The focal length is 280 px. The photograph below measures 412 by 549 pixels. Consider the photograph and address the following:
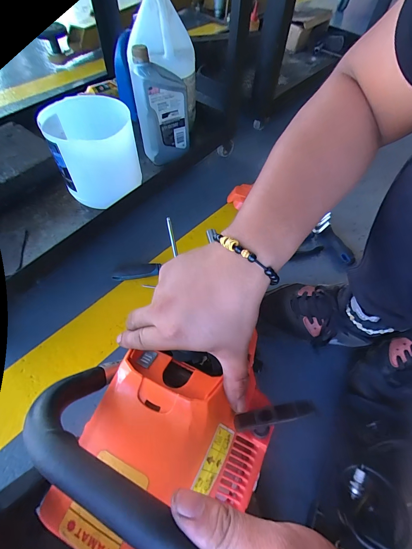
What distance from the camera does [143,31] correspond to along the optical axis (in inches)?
22.75

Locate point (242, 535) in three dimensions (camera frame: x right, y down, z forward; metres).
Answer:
(0.019, 0.134, 0.144)

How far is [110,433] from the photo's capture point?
0.245 metres

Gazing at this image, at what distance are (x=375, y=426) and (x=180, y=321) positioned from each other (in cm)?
41.4

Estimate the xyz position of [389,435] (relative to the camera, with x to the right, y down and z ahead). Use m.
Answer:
(0.286, 0.251, 0.437)

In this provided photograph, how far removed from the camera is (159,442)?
235 millimetres

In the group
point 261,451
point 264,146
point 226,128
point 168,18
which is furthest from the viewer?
point 264,146

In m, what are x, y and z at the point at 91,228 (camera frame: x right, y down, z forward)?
(-0.210, -0.084, 0.515)

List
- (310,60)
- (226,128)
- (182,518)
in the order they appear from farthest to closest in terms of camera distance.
1. (310,60)
2. (226,128)
3. (182,518)

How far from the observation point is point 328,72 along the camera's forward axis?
950mm

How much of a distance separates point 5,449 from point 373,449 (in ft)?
1.792

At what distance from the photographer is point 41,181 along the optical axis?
615mm

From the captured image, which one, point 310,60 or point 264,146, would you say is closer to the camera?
point 264,146

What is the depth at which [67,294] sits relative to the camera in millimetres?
530

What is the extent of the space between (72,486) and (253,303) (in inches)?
6.80

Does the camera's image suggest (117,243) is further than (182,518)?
Yes

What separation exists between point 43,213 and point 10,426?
39.7cm

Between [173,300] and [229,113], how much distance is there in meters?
0.725

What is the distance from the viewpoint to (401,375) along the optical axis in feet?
1.378

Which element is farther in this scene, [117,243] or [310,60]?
[310,60]

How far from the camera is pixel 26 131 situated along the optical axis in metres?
0.681

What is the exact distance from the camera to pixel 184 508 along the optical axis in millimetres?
154

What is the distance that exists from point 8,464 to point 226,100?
111.7 cm
